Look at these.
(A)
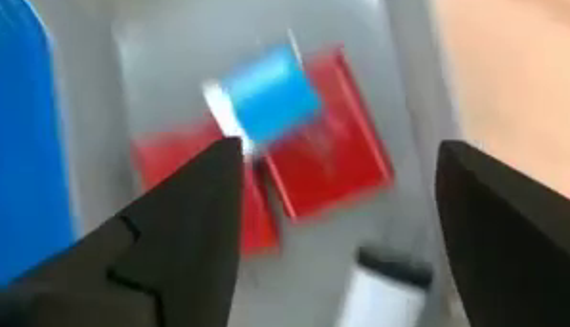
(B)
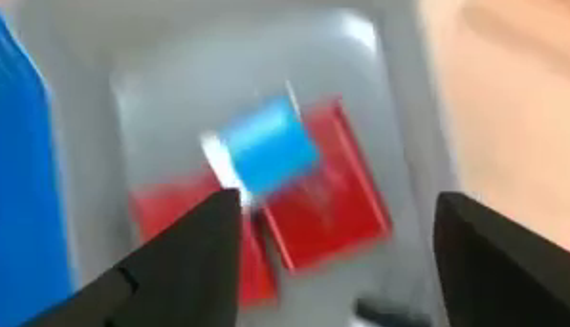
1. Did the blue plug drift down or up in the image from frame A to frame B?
down
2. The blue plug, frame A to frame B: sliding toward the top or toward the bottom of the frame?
toward the bottom
